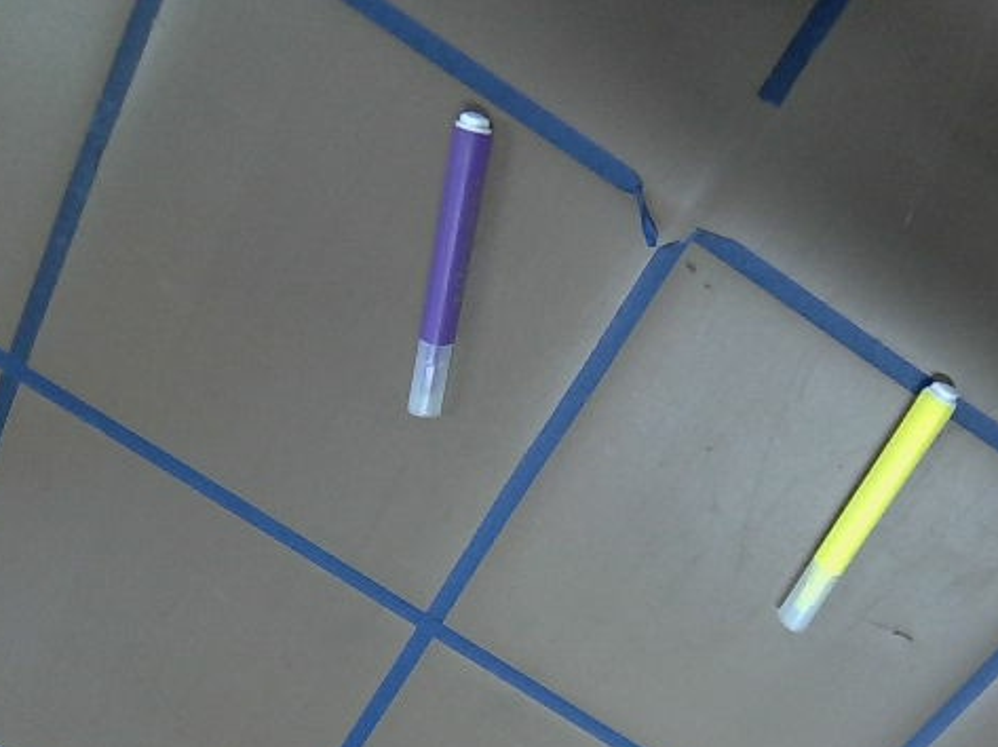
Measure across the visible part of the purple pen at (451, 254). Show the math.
Physical size ≈ 13.6 cm
Edges: (423, 417), (476, 113)
Apparent size = √((476 - 423)² + (417 - 113)²) = 309 px
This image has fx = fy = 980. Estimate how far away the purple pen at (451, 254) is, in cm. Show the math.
Distance = focal length × physical size / apparent size = 980 × 13.6 / 309 = 43.1 cm
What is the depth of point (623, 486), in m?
0.46
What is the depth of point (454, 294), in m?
0.43
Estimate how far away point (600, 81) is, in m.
0.39
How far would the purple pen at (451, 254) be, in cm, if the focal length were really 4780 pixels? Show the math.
Distance = focal length × physical size / apparent size = 4780 × 13.6 / 309 = 210.4 cm
